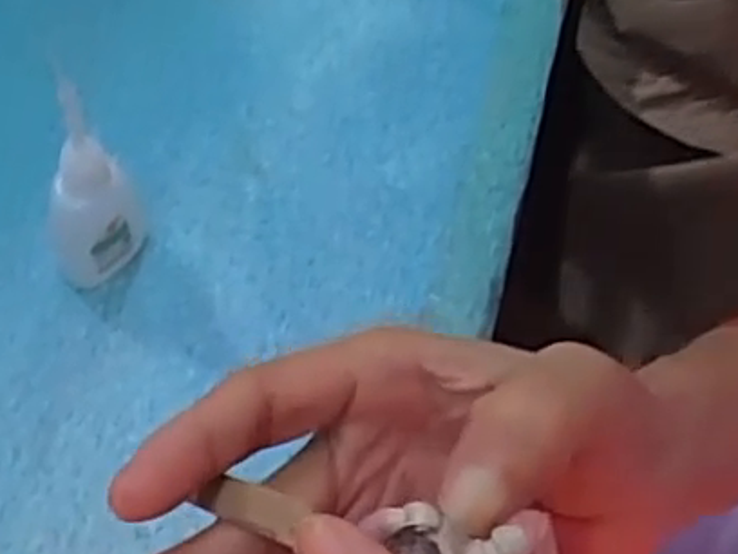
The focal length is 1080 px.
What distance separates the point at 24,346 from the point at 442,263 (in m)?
0.156

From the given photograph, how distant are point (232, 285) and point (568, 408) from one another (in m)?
0.206

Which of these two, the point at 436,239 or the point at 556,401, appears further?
the point at 436,239

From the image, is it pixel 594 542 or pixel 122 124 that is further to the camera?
pixel 122 124

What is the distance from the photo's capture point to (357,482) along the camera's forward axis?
238 millimetres

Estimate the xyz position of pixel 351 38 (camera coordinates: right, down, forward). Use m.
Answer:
(-0.008, -0.100, 0.450)

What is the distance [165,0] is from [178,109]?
0.062 m

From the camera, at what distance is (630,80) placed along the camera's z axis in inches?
21.11

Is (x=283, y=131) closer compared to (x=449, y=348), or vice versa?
(x=449, y=348)

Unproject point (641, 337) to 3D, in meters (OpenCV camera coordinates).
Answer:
(0.151, 0.034, 0.624)

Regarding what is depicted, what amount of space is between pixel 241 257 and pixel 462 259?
8.3 cm

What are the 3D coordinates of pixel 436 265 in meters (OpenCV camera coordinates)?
(0.025, -0.005, 0.408)

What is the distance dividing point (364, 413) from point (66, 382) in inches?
6.64

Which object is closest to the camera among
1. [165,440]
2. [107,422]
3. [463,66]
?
[165,440]

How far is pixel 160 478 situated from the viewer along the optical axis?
19.7 centimetres

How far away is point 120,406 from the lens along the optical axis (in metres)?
0.366

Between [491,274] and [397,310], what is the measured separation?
0.039 meters

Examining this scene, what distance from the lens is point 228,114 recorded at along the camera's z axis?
1.413 ft

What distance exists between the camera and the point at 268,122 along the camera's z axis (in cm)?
42.8

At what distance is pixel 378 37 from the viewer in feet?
1.483

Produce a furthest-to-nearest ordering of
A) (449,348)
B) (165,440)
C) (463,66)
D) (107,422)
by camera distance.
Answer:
(463,66), (107,422), (449,348), (165,440)

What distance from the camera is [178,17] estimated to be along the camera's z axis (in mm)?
453

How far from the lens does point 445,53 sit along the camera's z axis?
17.83 inches
